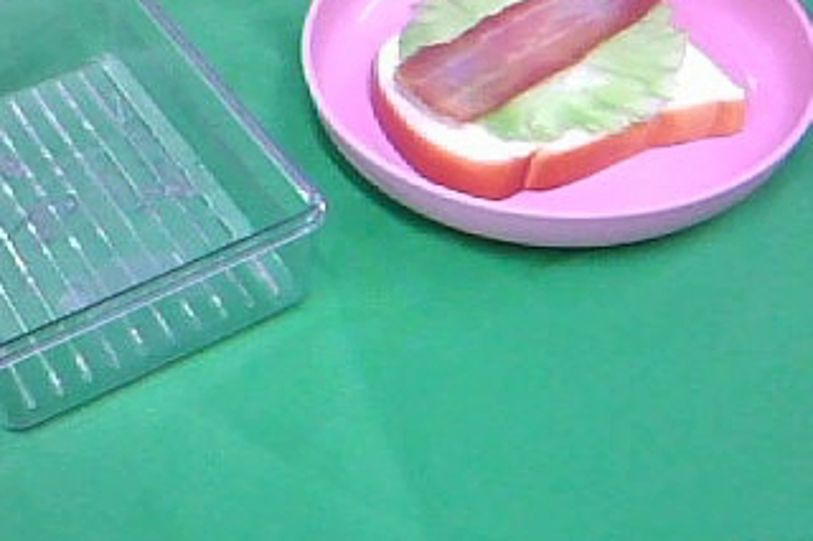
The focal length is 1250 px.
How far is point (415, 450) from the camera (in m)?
0.425
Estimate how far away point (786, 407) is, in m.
0.434
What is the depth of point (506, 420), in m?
0.432
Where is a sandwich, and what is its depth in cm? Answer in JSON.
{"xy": [537, 69], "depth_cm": 50.6}
